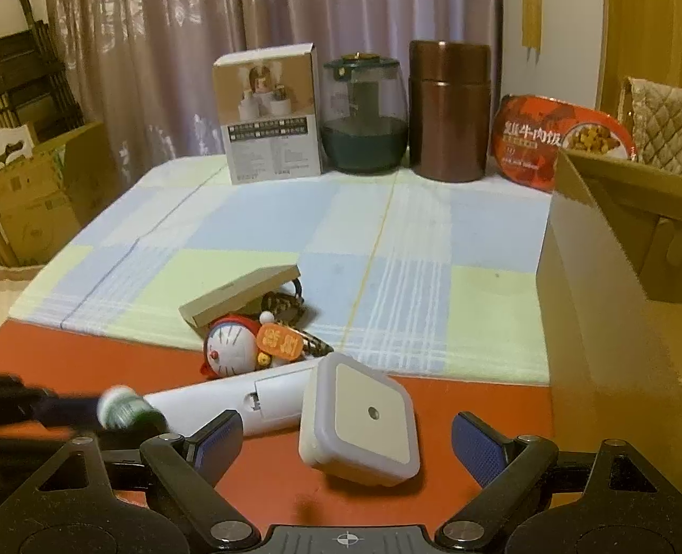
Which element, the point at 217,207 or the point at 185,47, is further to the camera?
the point at 185,47

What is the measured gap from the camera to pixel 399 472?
0.585 feet

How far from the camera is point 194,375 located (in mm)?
275

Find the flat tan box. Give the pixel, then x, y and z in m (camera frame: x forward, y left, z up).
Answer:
(239,295), at (0.274, 0.071, -0.012)

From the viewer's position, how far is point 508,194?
47.9 centimetres

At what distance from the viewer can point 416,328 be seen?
29.7 centimetres

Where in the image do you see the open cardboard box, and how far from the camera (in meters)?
[608, 326], 0.149 meters

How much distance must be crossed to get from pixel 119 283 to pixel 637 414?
0.445 m

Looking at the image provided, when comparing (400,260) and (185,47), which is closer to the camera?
(400,260)

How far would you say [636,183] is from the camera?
24.6cm

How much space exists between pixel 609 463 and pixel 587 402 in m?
0.116

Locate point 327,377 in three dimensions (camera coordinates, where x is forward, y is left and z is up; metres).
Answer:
(0.198, 0.007, -0.051)

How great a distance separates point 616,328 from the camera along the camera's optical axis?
0.139 metres

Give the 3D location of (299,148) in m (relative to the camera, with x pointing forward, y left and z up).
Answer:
(0.527, 0.057, 0.178)

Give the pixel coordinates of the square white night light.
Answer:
(361, 422)

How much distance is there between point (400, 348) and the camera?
0.282 meters

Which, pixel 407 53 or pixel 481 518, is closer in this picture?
pixel 481 518

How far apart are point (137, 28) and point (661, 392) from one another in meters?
1.795

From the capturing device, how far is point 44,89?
1.304 metres

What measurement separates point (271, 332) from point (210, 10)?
4.790 feet

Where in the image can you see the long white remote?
(237, 401)

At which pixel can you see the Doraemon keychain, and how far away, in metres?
[232, 350], 0.247 metres
